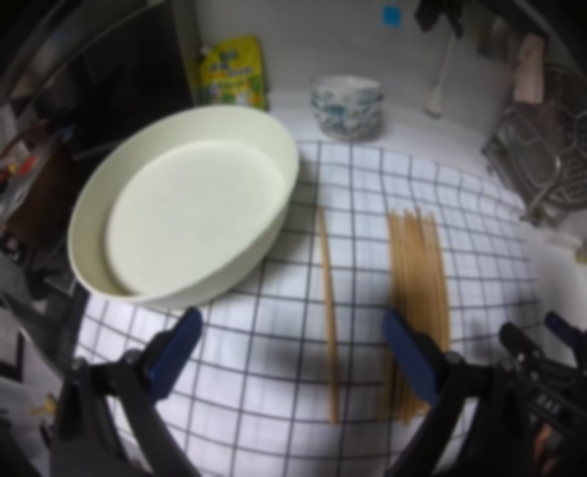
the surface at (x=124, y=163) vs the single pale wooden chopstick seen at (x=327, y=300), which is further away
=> surface at (x=124, y=163)
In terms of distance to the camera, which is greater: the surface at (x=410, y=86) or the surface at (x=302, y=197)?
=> surface at (x=410, y=86)
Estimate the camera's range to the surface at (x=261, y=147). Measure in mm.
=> 291
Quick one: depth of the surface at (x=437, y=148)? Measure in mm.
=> 365
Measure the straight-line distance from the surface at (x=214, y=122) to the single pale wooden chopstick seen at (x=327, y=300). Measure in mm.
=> 296
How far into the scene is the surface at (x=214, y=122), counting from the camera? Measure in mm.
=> 289
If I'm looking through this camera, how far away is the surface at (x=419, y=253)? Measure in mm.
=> 238
